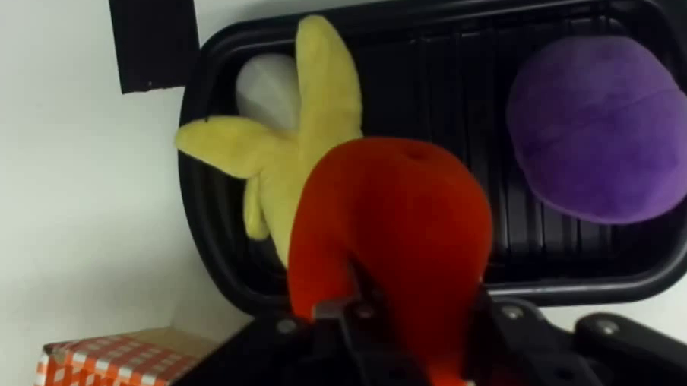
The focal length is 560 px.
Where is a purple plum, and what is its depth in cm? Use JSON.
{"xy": [605, 128], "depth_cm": 20.2}
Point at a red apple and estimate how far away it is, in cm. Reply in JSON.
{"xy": [397, 207], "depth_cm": 15.0}
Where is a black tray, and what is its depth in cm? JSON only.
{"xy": [438, 86], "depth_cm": 28.5}
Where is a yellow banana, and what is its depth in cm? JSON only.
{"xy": [278, 165], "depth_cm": 25.2}
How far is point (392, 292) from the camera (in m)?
0.14
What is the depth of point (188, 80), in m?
0.31
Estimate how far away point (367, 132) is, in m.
0.29
